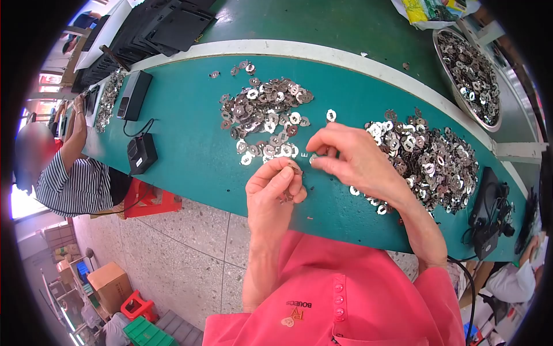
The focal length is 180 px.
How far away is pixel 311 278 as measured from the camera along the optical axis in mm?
270

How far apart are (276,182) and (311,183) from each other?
81 millimetres

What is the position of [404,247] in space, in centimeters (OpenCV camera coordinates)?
(23.3, 10.9, 27.1)

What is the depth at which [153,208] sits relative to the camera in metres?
0.915

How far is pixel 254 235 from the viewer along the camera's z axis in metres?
0.236

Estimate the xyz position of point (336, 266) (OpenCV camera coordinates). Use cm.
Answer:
(10.3, 14.9, 31.2)

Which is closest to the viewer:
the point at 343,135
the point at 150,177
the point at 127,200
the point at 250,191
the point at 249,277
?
the point at 343,135

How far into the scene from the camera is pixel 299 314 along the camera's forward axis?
207mm

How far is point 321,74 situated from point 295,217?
0.811ft

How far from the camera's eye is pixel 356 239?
0.929 ft

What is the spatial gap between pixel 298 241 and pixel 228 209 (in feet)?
0.578

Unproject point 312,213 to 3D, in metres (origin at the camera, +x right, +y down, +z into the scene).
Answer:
(0.046, 0.037, 0.286)

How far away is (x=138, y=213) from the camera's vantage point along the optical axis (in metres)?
0.766

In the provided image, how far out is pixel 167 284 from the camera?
4.572 ft

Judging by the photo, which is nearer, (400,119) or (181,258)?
(400,119)

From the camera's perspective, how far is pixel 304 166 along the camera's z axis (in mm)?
276

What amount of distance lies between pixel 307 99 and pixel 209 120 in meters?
0.177

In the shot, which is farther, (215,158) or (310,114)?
(215,158)

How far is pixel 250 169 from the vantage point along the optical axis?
289mm

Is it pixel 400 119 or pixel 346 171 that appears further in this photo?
pixel 400 119

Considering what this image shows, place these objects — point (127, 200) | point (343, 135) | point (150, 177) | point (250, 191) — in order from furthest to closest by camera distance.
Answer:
point (127, 200), point (150, 177), point (250, 191), point (343, 135)

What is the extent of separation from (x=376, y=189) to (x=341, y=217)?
10.9 cm

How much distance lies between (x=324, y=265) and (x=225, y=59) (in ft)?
1.502
